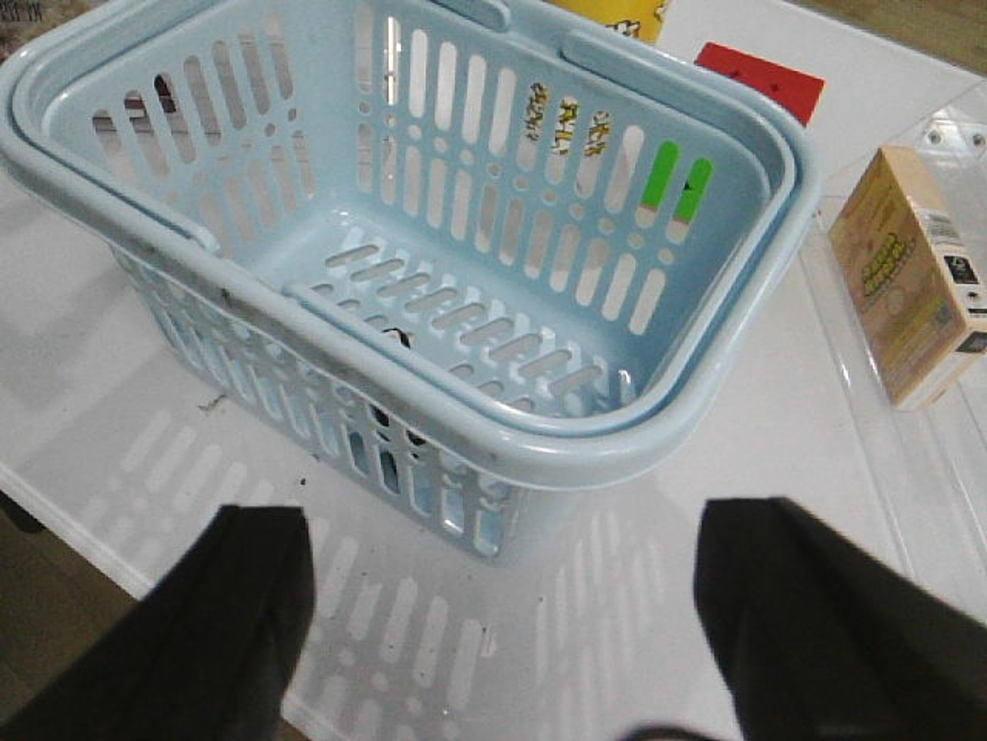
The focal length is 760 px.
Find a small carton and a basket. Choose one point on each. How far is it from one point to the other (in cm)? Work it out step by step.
Small carton: at (913, 277), depth: about 46.3 cm
Basket: at (474, 240), depth: about 49.2 cm
Offset in the image plane: about 26.8 cm
Depth offset = 49.2 - 46.3 = 2.9 cm
Distance = sqrt(offset in the image plane^2 + depth offset^2) = sqrt(26.8^2 + 2.9^2) = 27.0 cm
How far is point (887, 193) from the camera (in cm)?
49.5
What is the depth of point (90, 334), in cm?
46.7
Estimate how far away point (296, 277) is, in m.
0.498
